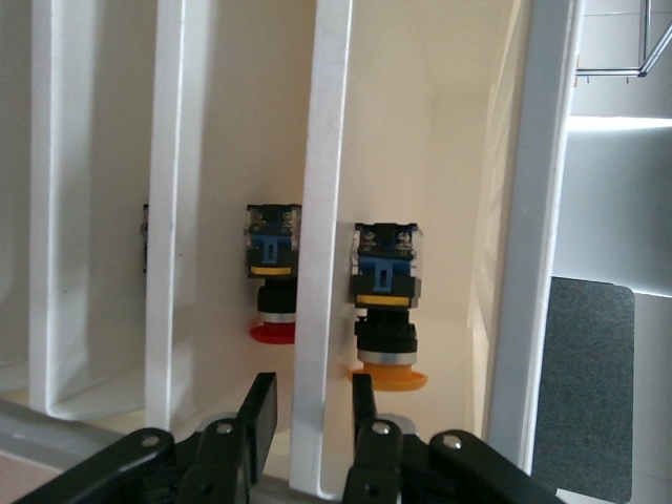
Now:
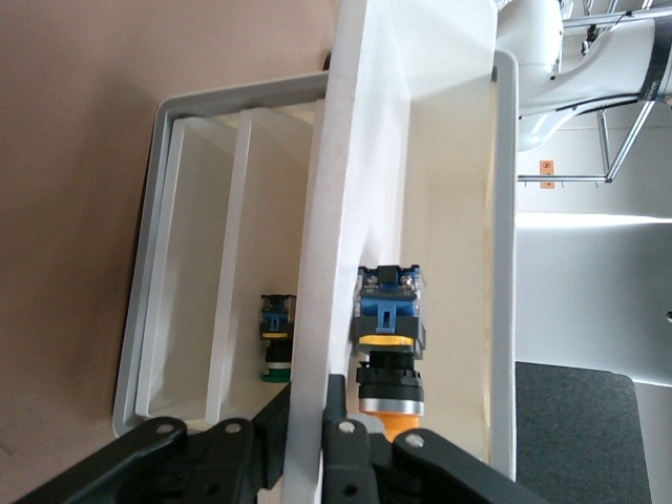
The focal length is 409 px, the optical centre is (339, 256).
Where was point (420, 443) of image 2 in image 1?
on the gripper
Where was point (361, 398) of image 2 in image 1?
moved
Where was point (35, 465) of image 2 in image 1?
out of view
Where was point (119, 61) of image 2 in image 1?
out of view
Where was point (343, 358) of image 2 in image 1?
moved
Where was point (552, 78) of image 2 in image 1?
out of view
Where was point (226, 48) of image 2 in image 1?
out of view
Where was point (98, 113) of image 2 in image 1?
out of view
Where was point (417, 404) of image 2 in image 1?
moved
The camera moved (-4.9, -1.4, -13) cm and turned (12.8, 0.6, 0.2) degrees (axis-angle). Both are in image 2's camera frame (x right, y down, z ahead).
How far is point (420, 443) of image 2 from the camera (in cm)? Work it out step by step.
In image 1: it moves with the camera, so can't triangulate
Depth by eye ≈ 10.7 cm
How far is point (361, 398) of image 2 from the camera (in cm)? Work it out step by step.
In image 1: it moved, so can't triangulate
Depth by eye ≈ 16.7 cm
